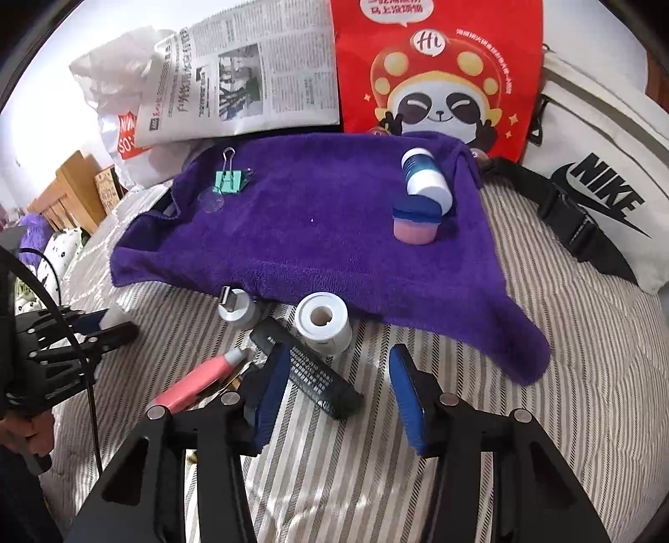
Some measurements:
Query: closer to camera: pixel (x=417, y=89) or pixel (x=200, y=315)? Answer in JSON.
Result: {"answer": "pixel (x=200, y=315)"}
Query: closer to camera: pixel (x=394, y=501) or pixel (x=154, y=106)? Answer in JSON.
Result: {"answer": "pixel (x=394, y=501)"}
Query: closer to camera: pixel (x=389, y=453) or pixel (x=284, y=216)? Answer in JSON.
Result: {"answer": "pixel (x=389, y=453)"}
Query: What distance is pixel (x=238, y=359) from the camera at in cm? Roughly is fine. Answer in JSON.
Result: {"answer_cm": 15}
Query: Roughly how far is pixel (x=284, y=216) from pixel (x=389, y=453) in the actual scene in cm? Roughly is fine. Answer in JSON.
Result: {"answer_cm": 21}
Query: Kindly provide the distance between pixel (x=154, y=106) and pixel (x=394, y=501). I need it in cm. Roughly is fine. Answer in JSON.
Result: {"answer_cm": 45}
